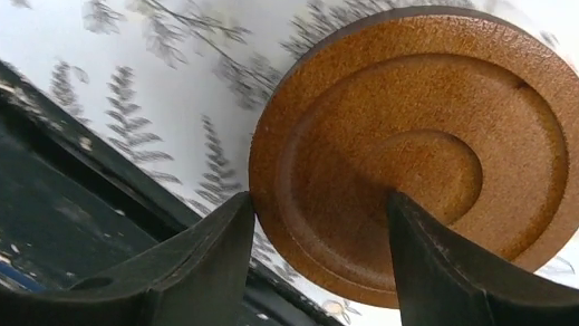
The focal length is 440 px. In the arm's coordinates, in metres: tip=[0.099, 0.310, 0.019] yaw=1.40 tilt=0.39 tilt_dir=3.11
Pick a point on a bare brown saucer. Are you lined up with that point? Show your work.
Bare brown saucer: at (444, 107)
Going straight down, the gripper lands at: (320, 203)
Offset right in the image ≈ 0.036 m
Offset up in the image ≈ 0.036 m
Image right, in the arm's axes = (cos(yaw), sin(yaw)) = (cos(1.40), sin(1.40)) = (0.170, 0.985)
Image up, in the arm's axes = (-sin(yaw), cos(yaw)) = (-0.985, 0.170)
Move = offset right · image right + offset up · image up = 0.036 · (0.170, 0.985) + 0.036 · (-0.985, 0.170) = (-0.029, 0.042) m
Target = tip + move = (0.099, 0.310) + (-0.029, 0.042) = (0.070, 0.352) m
Distance to move = √((-0.029)² + 0.042²) = 0.051 m
Lined up (within 0.02 m)? 0.051 ≥ 0.02, so no
